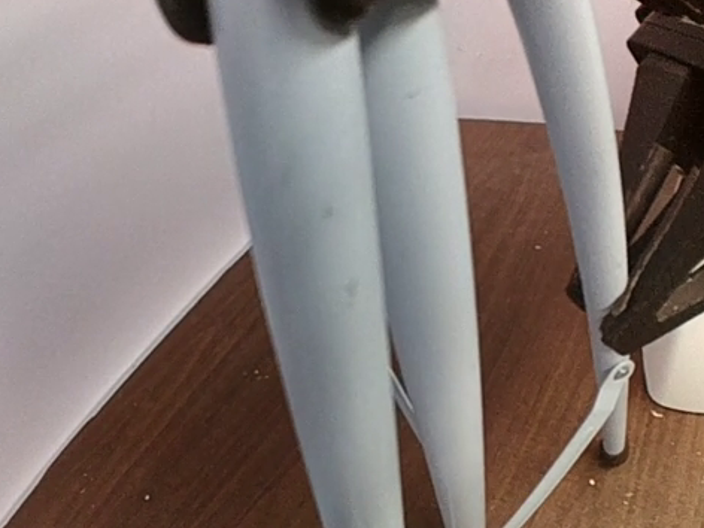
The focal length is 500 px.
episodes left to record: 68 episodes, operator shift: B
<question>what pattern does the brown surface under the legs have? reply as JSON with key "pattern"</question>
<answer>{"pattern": "wood grain"}</answer>
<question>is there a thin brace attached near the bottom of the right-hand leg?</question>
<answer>Yes, a thin brace is attached near the bottom of that leg.</answer>
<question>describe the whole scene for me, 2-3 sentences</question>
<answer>Several pale blue, smooth legs stand on a brown wood-look surface, with thin braces low down between them. A plain pale wall or panel is behind and to the left. Dark gripper parts show at the right edge, with part of a white object below them.</answer>
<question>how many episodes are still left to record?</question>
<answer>There are 68 episodes left to record.</answer>
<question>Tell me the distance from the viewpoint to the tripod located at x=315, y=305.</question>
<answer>approx. 1.9 inches</answer>
